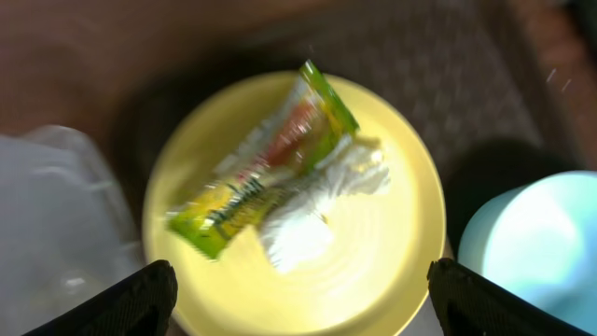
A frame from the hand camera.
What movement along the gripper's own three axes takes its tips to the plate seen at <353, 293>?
right 3.6 cm, then down 9.6 cm, then forward 7.8 cm
